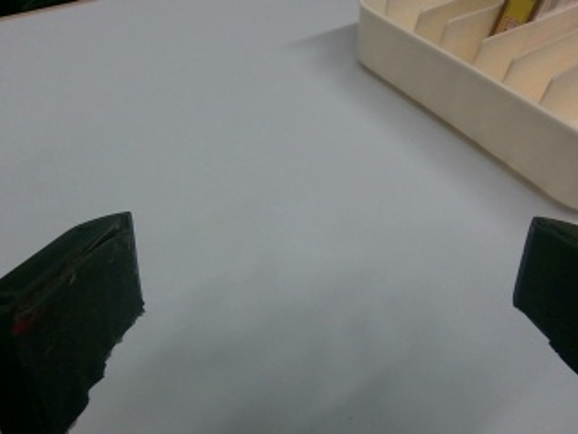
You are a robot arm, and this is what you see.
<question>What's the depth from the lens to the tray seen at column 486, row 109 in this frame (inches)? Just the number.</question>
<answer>9.3</answer>
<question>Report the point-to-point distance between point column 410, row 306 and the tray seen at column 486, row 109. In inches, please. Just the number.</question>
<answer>5.2</answer>
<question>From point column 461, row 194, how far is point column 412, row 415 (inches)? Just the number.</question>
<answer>5.3</answer>
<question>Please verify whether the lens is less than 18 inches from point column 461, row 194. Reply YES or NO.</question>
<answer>YES</answer>
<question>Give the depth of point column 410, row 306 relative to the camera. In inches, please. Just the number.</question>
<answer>7.6</answer>
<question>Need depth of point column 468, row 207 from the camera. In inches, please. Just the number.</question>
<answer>9.2</answer>
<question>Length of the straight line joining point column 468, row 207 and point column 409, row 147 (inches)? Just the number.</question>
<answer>2.3</answer>
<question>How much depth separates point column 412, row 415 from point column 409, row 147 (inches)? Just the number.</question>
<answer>4.1</answer>
